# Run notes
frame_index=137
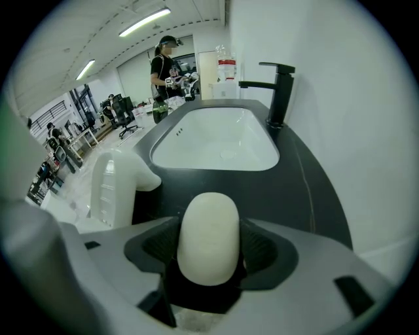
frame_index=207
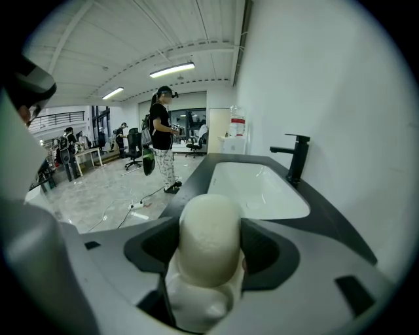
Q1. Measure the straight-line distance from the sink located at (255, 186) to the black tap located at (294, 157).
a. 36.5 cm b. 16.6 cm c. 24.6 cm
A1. c

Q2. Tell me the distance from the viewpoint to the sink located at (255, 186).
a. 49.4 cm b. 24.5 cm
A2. a

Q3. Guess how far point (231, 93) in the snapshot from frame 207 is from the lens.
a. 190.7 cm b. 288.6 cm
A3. b

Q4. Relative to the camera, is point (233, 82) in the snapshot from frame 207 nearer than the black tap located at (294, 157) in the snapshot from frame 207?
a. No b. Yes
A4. a

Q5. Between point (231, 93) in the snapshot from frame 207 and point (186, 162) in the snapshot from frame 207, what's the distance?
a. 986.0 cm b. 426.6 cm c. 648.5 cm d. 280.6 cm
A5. d

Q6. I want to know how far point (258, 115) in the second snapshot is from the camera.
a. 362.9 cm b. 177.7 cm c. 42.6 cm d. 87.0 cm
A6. d

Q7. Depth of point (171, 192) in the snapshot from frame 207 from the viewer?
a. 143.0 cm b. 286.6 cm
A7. a

